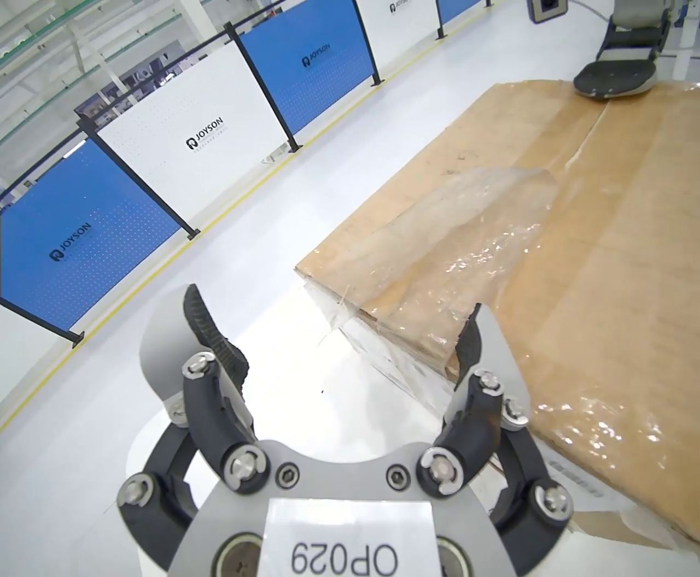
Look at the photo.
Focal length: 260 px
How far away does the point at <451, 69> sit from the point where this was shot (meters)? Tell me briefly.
2.48 m, roughly.
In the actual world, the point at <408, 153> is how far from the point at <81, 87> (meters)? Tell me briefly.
I get 6.22 m.
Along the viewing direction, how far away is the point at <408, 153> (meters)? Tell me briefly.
The camera is 1.87 m from the point at <408, 153>.
